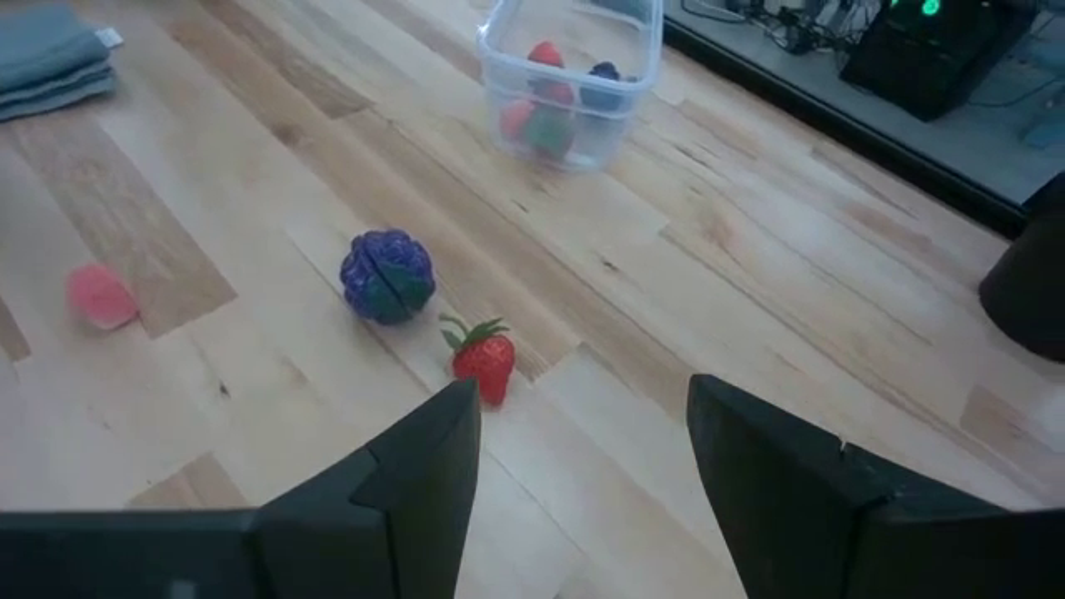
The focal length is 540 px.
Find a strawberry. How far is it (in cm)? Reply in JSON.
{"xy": [483, 360], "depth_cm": 26.9}
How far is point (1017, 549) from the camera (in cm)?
4.1
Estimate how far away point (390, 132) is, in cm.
41.4
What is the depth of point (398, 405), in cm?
27.5
